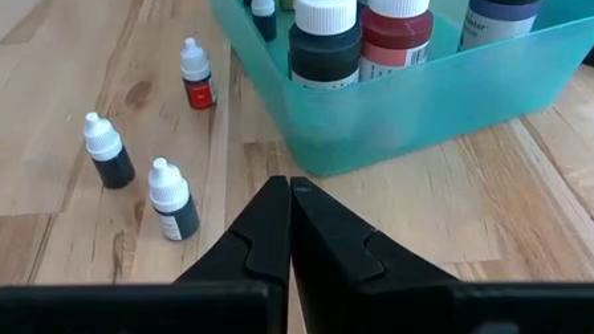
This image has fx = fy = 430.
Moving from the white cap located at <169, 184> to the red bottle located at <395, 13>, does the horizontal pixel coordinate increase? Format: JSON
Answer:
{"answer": "yes"}
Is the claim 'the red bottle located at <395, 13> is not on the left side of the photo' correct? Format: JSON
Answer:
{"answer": "yes"}
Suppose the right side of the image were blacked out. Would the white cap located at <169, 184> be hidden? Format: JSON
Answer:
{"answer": "no"}
